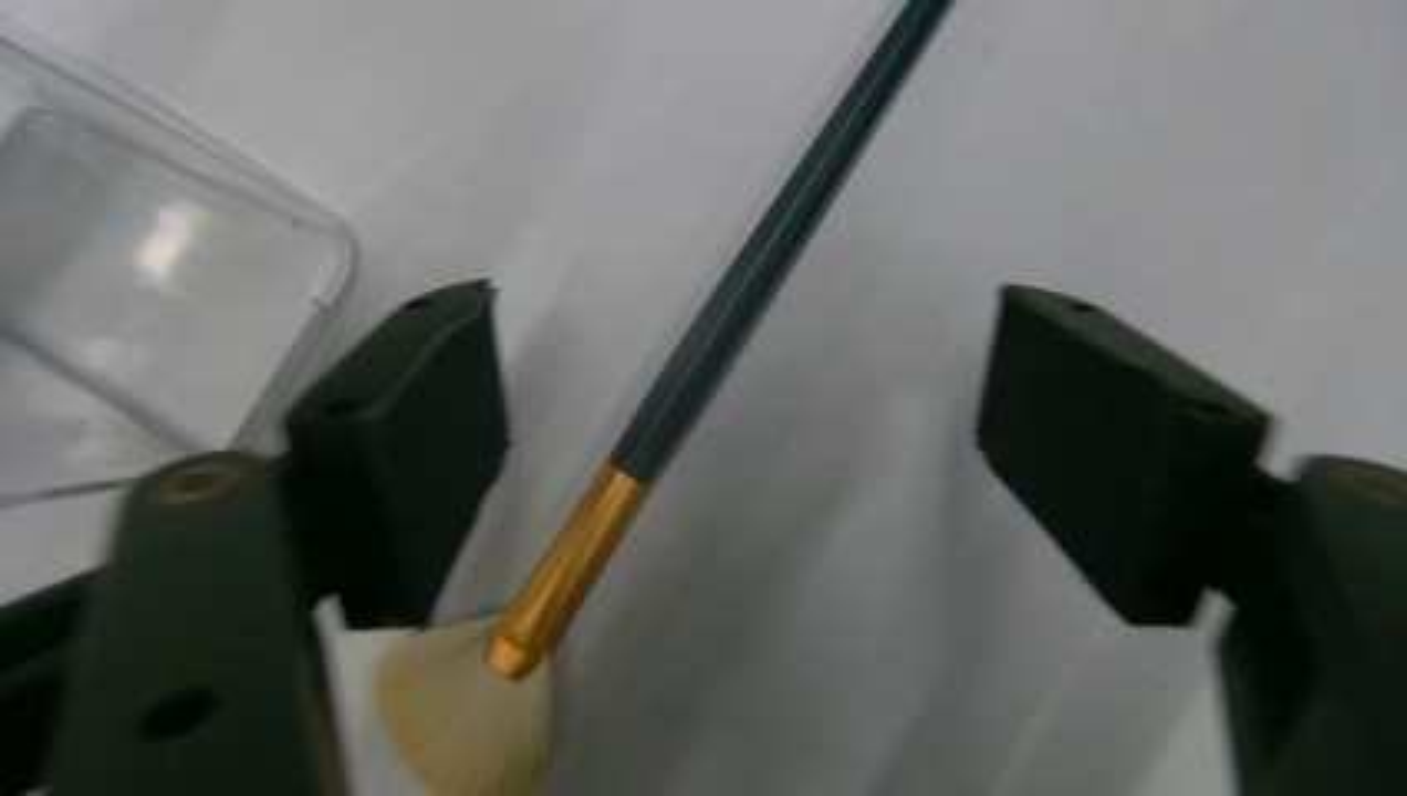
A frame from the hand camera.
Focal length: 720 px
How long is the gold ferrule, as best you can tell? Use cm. Around 3.5 cm.
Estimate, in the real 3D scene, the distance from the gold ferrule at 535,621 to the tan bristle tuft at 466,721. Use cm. Around 1.9 cm.
